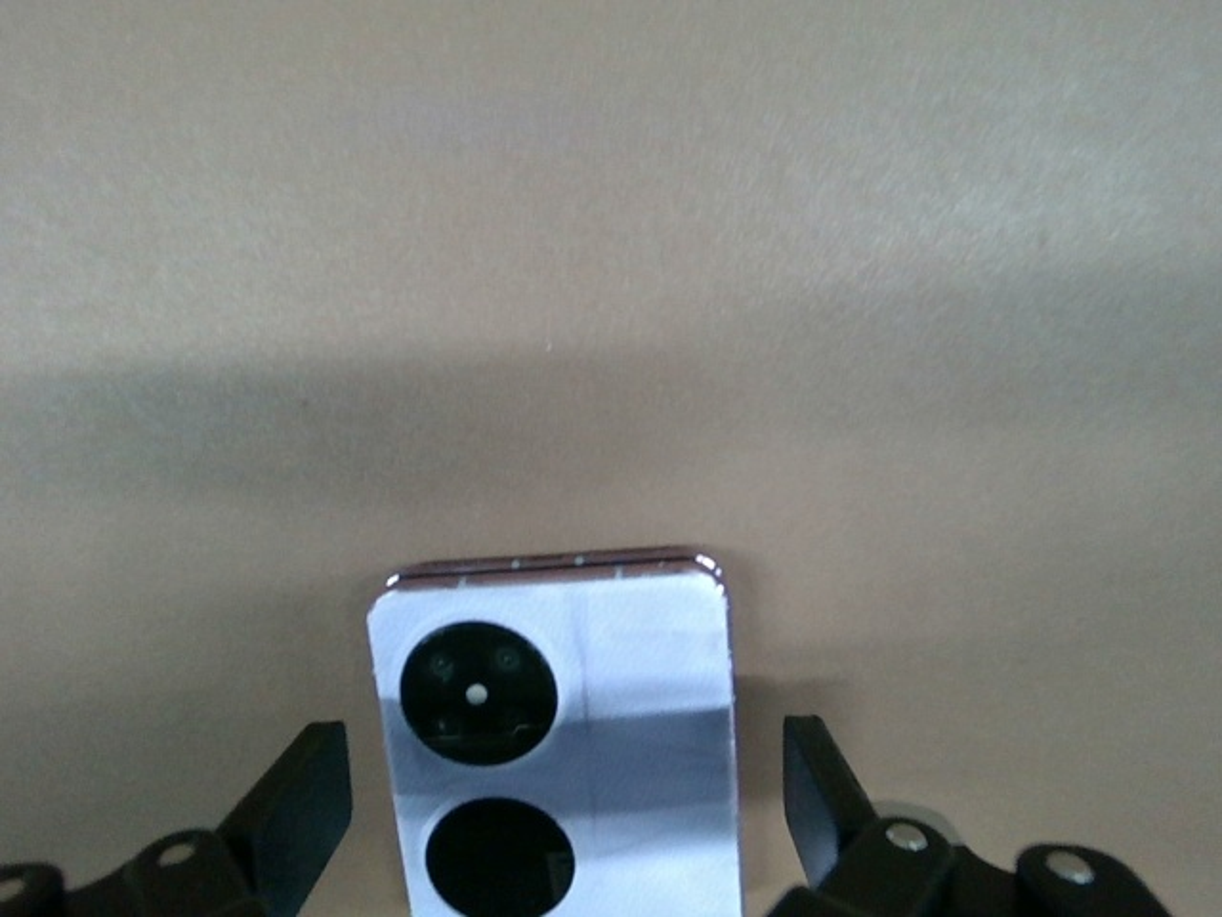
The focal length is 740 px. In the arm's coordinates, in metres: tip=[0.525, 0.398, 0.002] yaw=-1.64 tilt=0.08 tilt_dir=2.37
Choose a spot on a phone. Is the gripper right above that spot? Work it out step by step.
Phone: at (554, 757)
Spot straight below the gripper: (567, 730)
Offset right in the image ≈ -0.001 m
Offset up in the image ≈ 0.003 m
Image right, in the arm's axes = (cos(yaw), sin(yaw)) = (cos(-1.64), sin(-1.64)) = (-0.069, -0.998)
Image up, in the arm's axes = (-sin(yaw), cos(yaw)) = (0.998, -0.069)
Move = offset right × image right + offset up × image up = -0.001 × (-0.069, -0.998) + 0.003 × (0.998, -0.069) = (0.003, 0.001) m
New position = tip + move = (0.525, 0.398) + (0.003, 0.001) = (0.528, 0.399) m
Length of the move = √(0.003² + 0.001²) = 0.003 m
Lined up (within 0.02 m)? 0.003 < 0.02, so yes
